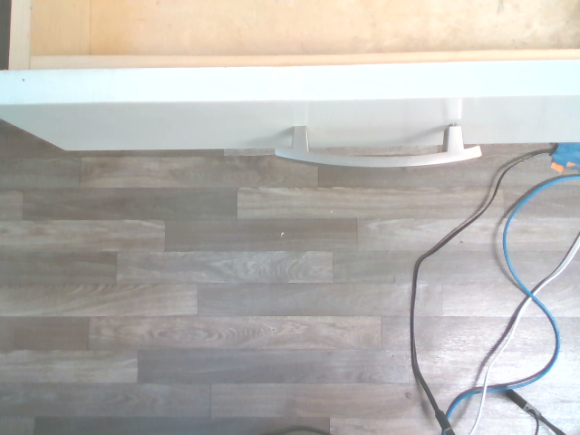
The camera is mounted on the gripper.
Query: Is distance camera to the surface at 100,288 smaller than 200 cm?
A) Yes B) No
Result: A) Yes
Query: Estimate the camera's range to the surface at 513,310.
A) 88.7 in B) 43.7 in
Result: B) 43.7 in
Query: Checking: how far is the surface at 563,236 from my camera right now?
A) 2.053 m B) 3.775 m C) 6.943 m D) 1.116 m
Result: D) 1.116 m
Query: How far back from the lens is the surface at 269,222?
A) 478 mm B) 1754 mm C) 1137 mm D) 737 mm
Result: C) 1137 mm
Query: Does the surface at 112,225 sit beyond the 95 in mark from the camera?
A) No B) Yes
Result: A) No
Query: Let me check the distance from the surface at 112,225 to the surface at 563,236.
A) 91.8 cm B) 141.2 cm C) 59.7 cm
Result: A) 91.8 cm
